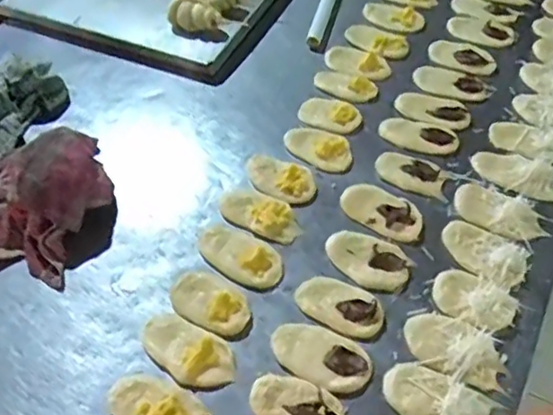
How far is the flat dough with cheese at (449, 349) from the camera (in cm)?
57.6
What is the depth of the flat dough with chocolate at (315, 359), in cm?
58.1
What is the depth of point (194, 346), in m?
0.575
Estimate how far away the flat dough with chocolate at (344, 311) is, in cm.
61.2
